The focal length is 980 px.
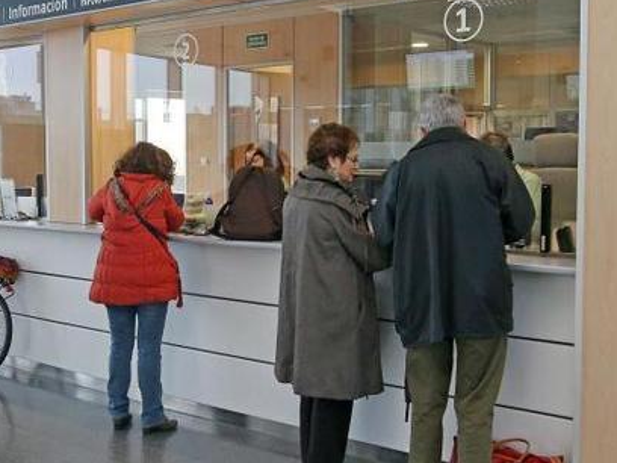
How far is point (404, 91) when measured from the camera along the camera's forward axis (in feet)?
18.8

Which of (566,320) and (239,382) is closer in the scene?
(566,320)

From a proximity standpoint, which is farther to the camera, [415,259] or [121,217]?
[121,217]

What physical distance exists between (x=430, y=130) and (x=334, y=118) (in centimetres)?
234

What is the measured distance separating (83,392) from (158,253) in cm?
143

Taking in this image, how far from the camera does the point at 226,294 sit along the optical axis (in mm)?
5176

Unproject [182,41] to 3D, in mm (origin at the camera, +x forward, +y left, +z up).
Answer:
(6117, 796, 1193)

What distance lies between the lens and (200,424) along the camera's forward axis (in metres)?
5.23

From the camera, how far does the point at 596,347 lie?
3746mm

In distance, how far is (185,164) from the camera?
640 centimetres

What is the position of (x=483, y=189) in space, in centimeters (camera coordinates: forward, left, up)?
(367, -64, 15)

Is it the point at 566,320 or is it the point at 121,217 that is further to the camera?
the point at 121,217

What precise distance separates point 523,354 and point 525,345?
0.13 feet

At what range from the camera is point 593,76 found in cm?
369

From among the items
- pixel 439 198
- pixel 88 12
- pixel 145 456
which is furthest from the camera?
pixel 88 12

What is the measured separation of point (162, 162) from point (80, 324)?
4.72 ft

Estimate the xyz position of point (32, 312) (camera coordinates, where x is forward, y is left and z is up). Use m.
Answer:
(6.25, 1.79, -0.53)

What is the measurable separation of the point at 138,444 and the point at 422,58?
260 cm

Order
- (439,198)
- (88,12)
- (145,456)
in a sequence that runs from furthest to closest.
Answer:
(88,12)
(145,456)
(439,198)

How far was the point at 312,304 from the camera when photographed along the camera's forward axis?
4.04 metres

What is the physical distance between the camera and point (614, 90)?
143 inches

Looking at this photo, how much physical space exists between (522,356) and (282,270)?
3.46ft

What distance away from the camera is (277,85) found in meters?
6.18
